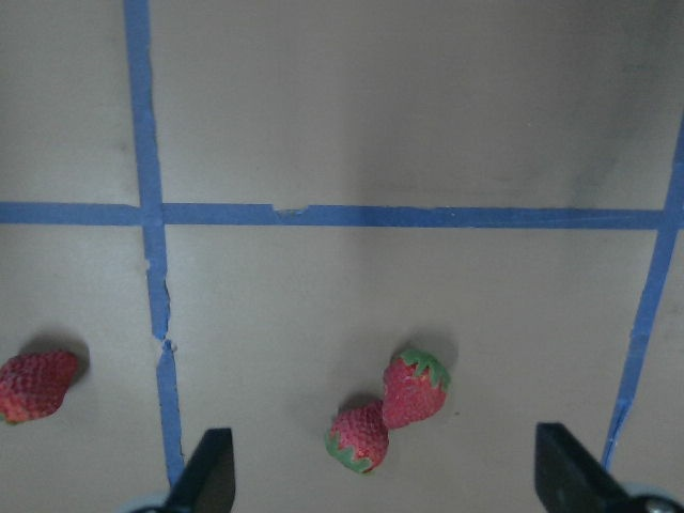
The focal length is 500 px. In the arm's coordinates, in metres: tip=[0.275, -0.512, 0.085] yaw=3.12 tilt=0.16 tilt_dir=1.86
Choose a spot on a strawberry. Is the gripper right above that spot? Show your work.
Strawberry: pixel (36, 378)
Going straight down, the gripper lands at: (360, 329)
Gap right in the image ≈ -0.148 m
Gap up in the image ≈ -0.010 m
Image right, in the arm's axes = (cos(yaw), sin(yaw)) = (cos(3.12), sin(3.12)) = (-1.000, 0.022)
Image up, in the arm's axes = (-sin(yaw), cos(yaw)) = (-0.022, -1.000)
Move = gap right × image right + gap up × image up = -0.148 × (-1.000, 0.022) + (-0.010) × (-0.022, -1.000) = (0.148, 0.007) m
Target = tip + move = (0.275, -0.512) + (0.148, 0.007) = (0.423, -0.505) m
Length of the move = √(0.148² + 0.007²) = 0.148 m
Lined up (within 0.02 m)? 0.148 ≥ 0.02, so no
